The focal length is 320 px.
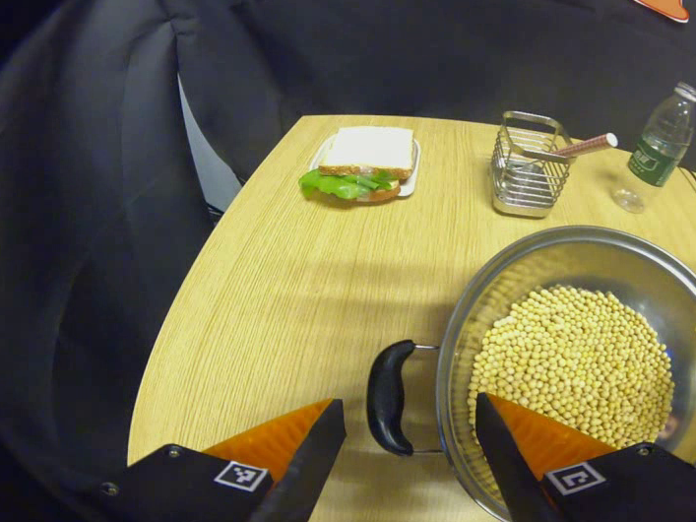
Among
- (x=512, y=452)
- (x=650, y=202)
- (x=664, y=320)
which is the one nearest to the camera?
(x=512, y=452)

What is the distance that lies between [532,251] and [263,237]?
287mm

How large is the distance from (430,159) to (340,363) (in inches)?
13.34

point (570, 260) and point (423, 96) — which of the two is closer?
point (570, 260)

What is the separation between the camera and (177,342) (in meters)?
0.284

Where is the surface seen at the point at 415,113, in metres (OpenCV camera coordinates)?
(0.119, -0.323, 0.535)

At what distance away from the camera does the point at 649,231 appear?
0.271 metres

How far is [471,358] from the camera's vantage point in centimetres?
20.7

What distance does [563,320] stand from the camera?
21.8 centimetres

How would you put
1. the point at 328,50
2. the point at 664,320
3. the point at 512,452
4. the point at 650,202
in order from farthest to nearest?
1. the point at 328,50
2. the point at 650,202
3. the point at 664,320
4. the point at 512,452

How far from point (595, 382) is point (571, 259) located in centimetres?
12.3

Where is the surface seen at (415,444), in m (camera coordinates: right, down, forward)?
(0.044, 0.157, 0.195)

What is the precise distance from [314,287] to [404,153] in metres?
0.202

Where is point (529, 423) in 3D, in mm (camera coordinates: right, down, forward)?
(68, 75, 94)

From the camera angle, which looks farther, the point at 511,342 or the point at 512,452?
the point at 511,342

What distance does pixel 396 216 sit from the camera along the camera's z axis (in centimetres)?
35.5

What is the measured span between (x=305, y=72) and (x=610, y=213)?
595 millimetres

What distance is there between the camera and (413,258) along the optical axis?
12.30 inches

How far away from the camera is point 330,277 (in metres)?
0.315

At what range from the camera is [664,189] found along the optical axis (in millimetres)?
318

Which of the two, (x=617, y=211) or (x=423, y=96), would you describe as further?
(x=423, y=96)

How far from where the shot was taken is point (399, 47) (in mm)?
413

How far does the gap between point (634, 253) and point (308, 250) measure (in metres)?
0.324
